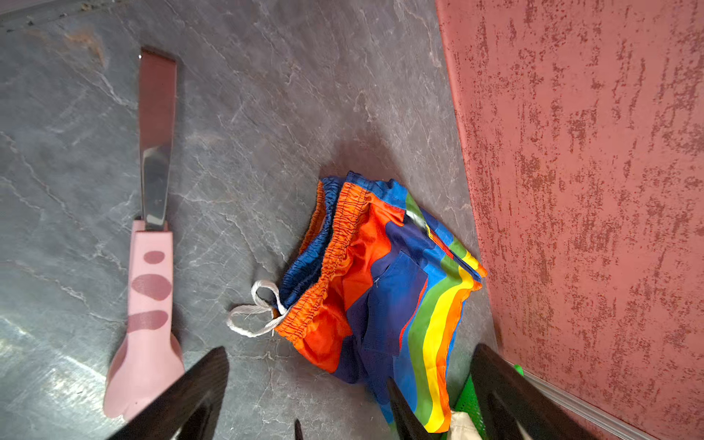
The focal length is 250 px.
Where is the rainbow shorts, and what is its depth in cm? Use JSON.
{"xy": [382, 277], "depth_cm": 30.7}
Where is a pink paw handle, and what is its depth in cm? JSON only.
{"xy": [147, 361], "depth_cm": 16.9}
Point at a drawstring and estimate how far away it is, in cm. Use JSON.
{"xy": [260, 307], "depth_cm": 25.4}
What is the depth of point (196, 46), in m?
0.191
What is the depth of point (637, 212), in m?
0.379
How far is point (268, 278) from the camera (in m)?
0.255
